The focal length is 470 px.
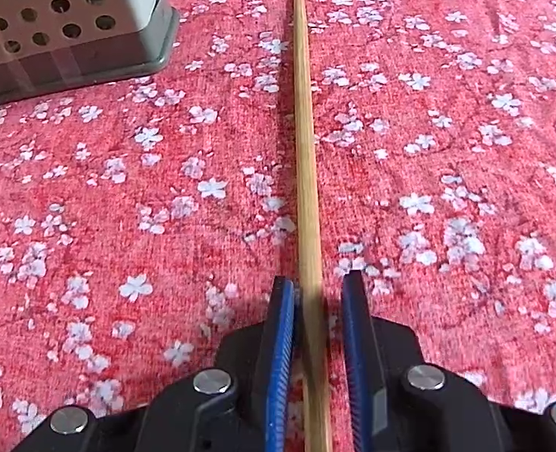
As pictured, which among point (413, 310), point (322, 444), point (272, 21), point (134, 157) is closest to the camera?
point (322, 444)

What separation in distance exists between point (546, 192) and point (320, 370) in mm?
97

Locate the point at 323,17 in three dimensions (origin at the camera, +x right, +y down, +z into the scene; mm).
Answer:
(22, -103, 217)

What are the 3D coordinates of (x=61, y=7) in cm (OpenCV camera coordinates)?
(-10.1, -9.6, 18.1)

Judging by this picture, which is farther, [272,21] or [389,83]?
[272,21]

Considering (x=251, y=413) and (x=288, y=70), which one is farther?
(x=288, y=70)

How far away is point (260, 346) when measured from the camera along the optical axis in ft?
0.312

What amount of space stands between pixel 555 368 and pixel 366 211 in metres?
0.077

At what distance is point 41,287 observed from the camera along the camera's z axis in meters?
0.150

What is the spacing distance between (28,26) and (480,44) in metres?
0.215

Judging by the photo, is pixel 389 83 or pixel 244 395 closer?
pixel 244 395

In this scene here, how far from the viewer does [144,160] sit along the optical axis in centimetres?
17.7

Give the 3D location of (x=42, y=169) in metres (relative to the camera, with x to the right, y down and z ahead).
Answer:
(-0.102, -0.022, 0.184)

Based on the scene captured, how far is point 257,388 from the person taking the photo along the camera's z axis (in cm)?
8.3

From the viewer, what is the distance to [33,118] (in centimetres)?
20.7

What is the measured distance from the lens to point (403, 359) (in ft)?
0.291

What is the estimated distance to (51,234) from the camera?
0.163 m

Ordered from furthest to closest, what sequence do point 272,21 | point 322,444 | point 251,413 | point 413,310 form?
point 272,21 → point 413,310 → point 322,444 → point 251,413

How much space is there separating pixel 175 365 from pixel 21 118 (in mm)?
159

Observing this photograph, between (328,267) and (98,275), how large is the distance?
7.6 cm

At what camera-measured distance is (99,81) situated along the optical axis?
211mm

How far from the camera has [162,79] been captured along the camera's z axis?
0.206m

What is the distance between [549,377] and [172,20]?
0.763ft
